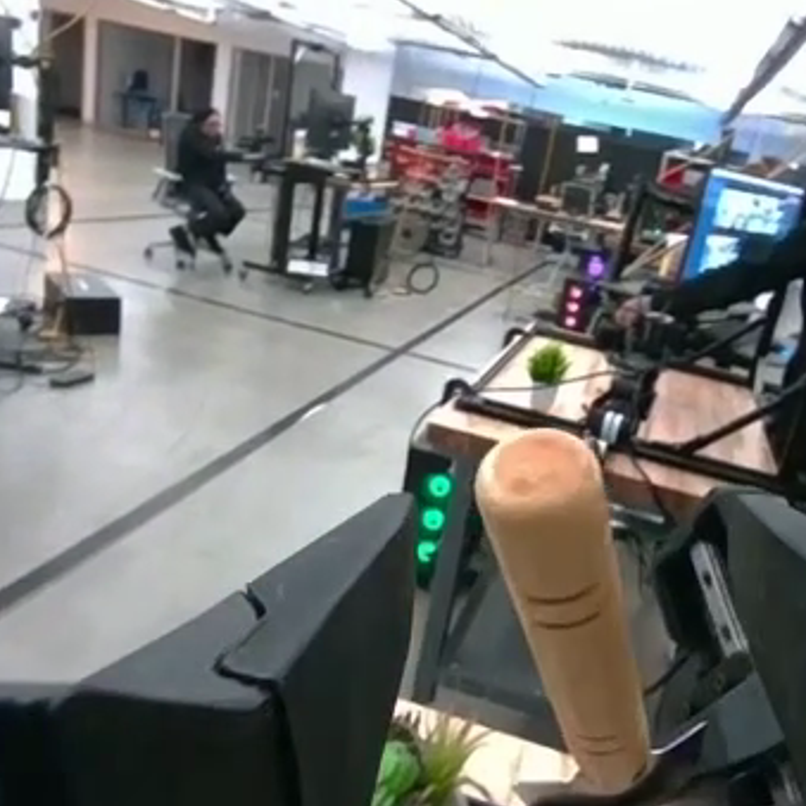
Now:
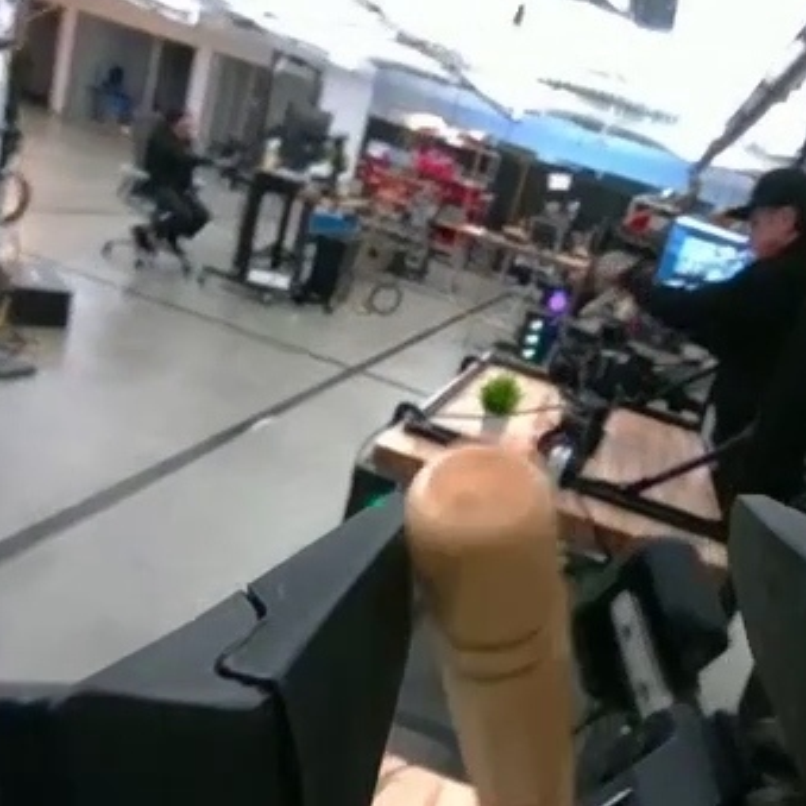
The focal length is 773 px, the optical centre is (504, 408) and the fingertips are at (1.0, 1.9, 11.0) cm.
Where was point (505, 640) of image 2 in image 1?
[568, 594]
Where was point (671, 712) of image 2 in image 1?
[748, 653]
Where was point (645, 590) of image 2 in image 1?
[720, 541]
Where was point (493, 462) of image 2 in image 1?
[545, 447]
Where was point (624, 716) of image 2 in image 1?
[707, 656]
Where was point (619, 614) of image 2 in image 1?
[698, 563]
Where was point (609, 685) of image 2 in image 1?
[694, 628]
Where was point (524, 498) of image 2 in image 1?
[573, 477]
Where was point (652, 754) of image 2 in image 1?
[733, 691]
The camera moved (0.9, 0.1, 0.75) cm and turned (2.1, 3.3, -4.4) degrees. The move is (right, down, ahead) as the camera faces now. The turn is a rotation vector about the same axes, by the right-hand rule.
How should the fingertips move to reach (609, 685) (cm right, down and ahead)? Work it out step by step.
In image 1: (694, 628)
Lens distortion: small
Without the rotation = (694, 628) rotated by (-2.1, -3.3, 4.4) degrees = (631, 668)
Parallax in x = 631 - 609 = 22 px
Pixels from centre = 631 - 504 = 127 px
Depth = (focal length * move right - pixels from centre * move ahead) / parallax = (773 * 0.9 - 127 * 0.75) / 22 = (695.7 - 95.25) / 22 = 600.45 / 22 = 27.3 cm
Right of the camera = (x - centre x) * depth / focal length = (609 - 504) * 27.3 / 773 = 3.7 cm
Down from the camera = (y - centre y) * depth / focal length = (685 - 408) * 27.3 / 773 = 9.8 cm
Offset = (right, down, depth) - fingertips = (3.7, 9.8, 27.3) - (1.0, 1.9, 11.0) = (2.7, 7.9, 16.3) cm
Between the fingers? no
